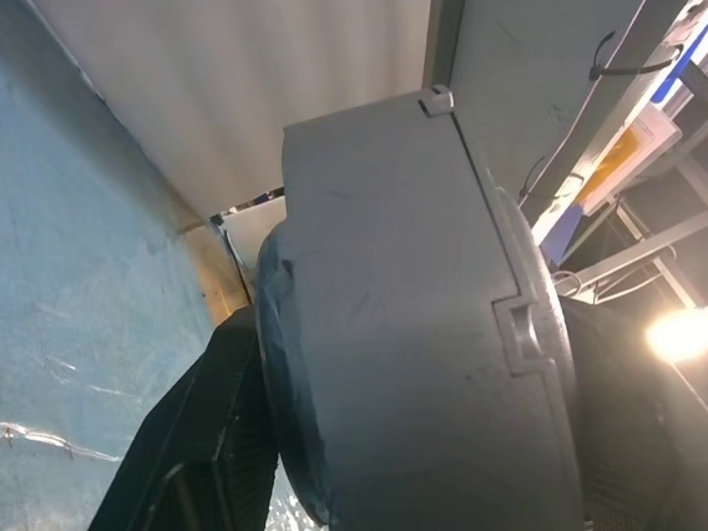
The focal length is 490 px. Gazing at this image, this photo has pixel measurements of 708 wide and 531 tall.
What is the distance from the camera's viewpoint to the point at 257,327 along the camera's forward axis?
7.6 cm

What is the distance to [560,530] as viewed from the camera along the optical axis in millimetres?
64

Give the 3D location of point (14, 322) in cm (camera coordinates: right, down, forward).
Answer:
(-15.5, 2.6, 22.1)

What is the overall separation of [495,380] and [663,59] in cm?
36.6

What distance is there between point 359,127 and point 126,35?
581mm

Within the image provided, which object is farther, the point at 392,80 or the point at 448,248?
the point at 392,80

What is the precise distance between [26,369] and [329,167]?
205 millimetres

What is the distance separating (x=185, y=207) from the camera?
0.835 metres

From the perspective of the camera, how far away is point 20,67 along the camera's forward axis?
1.226ft

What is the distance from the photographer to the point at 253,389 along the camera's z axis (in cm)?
7.3

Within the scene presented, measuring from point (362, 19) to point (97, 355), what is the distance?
22.63 inches

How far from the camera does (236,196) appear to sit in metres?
0.932

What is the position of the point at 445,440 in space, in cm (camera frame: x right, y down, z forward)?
(1.2, 2.3, 6.3)

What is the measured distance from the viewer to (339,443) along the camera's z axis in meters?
0.062

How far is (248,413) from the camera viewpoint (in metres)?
0.070

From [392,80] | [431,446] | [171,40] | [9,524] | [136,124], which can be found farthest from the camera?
[392,80]

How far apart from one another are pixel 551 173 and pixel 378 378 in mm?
474

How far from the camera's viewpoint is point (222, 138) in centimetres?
77.7

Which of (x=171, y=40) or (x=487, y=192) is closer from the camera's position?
(x=487, y=192)

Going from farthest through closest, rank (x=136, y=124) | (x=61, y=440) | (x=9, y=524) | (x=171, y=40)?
(x=136, y=124)
(x=171, y=40)
(x=61, y=440)
(x=9, y=524)

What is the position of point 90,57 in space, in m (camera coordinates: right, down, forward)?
(-0.302, -0.238, 0.552)

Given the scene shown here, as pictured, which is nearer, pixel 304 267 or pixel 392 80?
pixel 304 267

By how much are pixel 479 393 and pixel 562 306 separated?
0.029 meters
